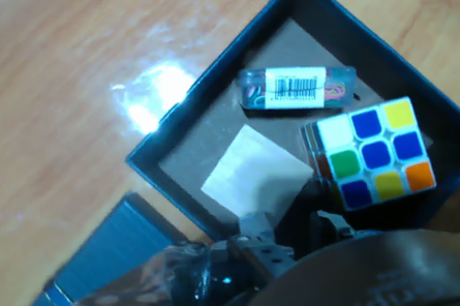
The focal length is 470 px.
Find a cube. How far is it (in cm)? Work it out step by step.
Pixel: (365, 145)
Edges: (355, 111), (382, 202)
Apparent size = sqrt((382 - 355)**2 + (202 - 111)**2) = 95 px
Real size ~ 5.4 cm
Distance = focal length * real size / apparent size = 470 * 5.4 / 95 = 26.7 cm
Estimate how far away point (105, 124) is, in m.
0.334
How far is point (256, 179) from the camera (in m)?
0.278
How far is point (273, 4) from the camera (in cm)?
26.2
